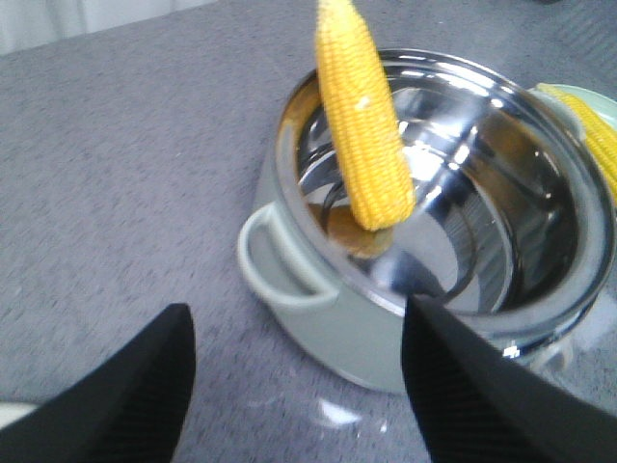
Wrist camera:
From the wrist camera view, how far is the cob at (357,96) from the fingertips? About 24.0 cm from the cob at (357,96).
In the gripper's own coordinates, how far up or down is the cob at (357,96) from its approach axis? Go 2.4 cm up.
